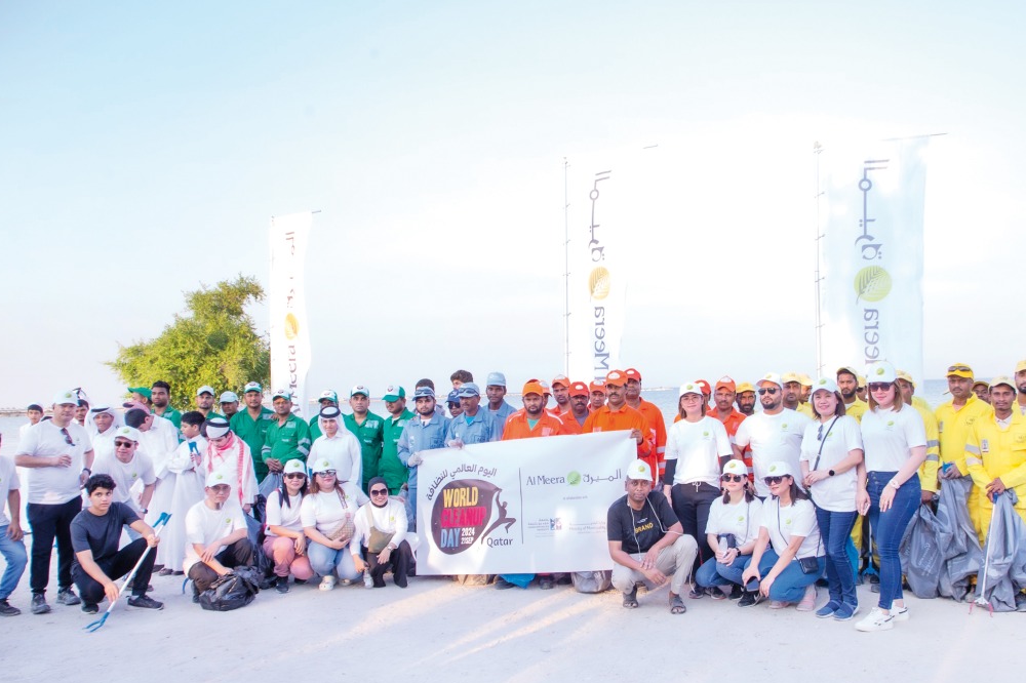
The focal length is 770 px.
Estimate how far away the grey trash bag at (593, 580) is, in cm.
687.5
